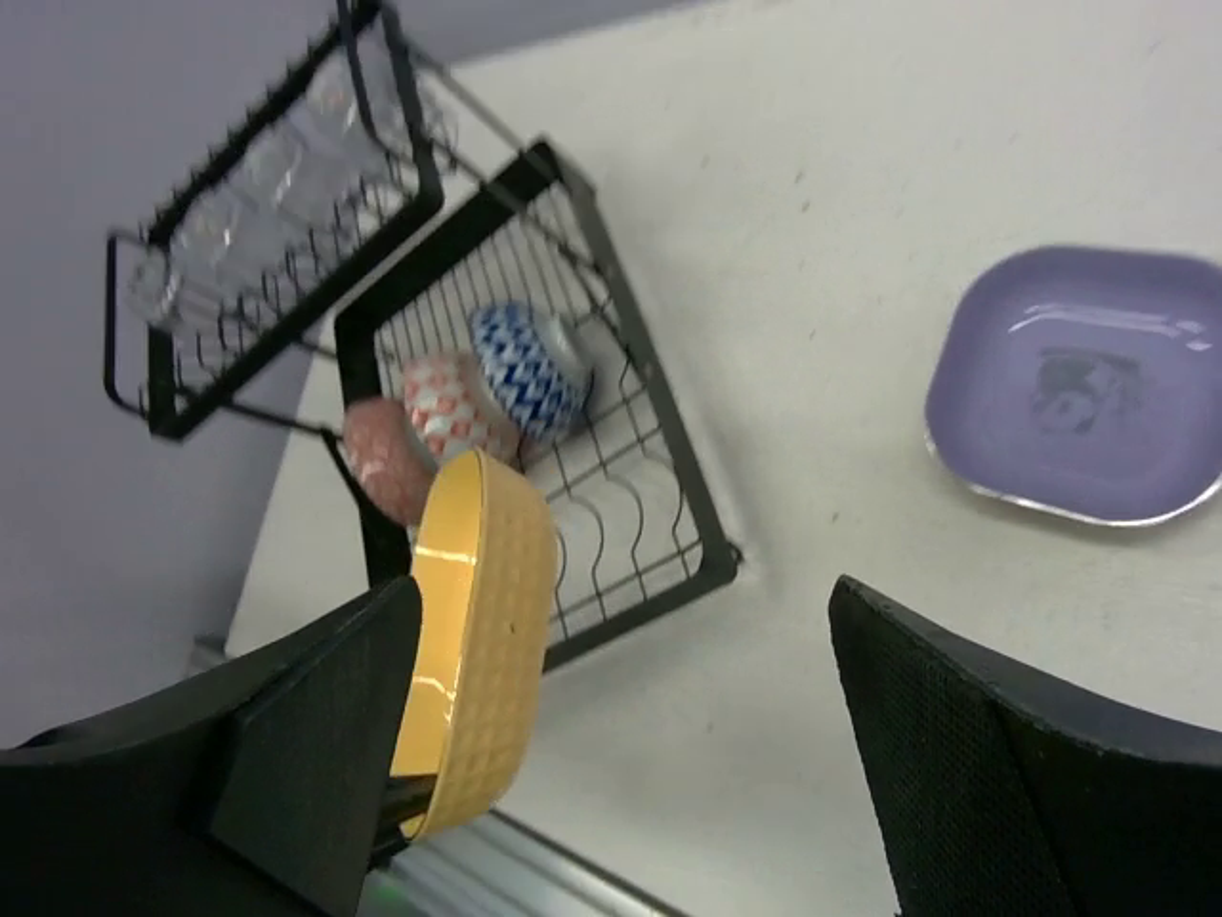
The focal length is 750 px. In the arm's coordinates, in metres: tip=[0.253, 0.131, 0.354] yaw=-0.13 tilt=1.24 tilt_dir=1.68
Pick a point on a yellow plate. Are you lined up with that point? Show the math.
Yellow plate: at (487, 631)
Where the gripper would land if it went straight down: (951, 645)
Gap right in the image ≈ -0.088 m
Gap up in the image ≈ -0.007 m
Image right, in the arm's axes = (cos(yaw), sin(yaw)) = (cos(-0.13), sin(-0.13)) = (0.992, -0.130)
Image up, in the arm's axes = (-sin(yaw), cos(yaw)) = (0.130, 0.992)
Move = gap right × image right + gap up × image up = -0.088 × (0.992, -0.130) + (-0.007) × (0.130, 0.992) = (-0.088, 0.004) m
New position = tip + move = (0.253, 0.131) + (-0.088, 0.004) = (0.165, 0.135) m
Length of the move = √((-0.088)² + 0.004²) = 0.088 m
Lined up (within 0.02 m)? 0.088 ≥ 0.02, so no
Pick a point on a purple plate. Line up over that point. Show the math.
Purple plate: at (1091, 381)
Where the gripper would land if it went straight down: (951, 645)
Gap right in the image ≈ 0.088 m
Gap up in the image ≈ 0.135 m
Image right, in the arm's axes = (cos(yaw), sin(yaw)) = (cos(-0.13), sin(-0.13)) = (0.992, -0.130)
Image up, in the arm's axes = (-sin(yaw), cos(yaw)) = (0.130, 0.992)
Move = gap right × image right + gap up × image up = 0.088 × (0.992, -0.130) + 0.135 × (0.130, 0.992) = (0.105, 0.122) m
New position = tip + move = (0.253, 0.131) + (0.105, 0.122) = (0.358, 0.253) m
Length of the move = √(0.105² + 0.122²) = 0.161 m
Already lined up (within 0.02 m)? 0.161 ≥ 0.02, so no
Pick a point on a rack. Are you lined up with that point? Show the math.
Rack: at (632, 516)
Where the gripper would land if it went straight down: (951, 645)
Gap right in the image ≈ -0.205 m
Gap up in the image ≈ 0.096 m
Image right, in the arm's axes = (cos(yaw), sin(yaw)) = (cos(-0.13), sin(-0.13)) = (0.992, -0.130)
Image up, in the arm's axes = (-sin(yaw), cos(yaw)) = (0.130, 0.992)
Move = gap right × image right + gap up × image up = -0.205 × (0.992, -0.130) + 0.096 × (0.130, 0.992) = (-0.191, 0.122) m
New position = tip + move = (0.253, 0.131) + (-0.191, 0.122) = (0.062, 0.253) m
Length of the move = √((-0.191)² + 0.122²) = 0.227 m
Lined up (within 0.02 m)? 0.227 ≥ 0.02, so no
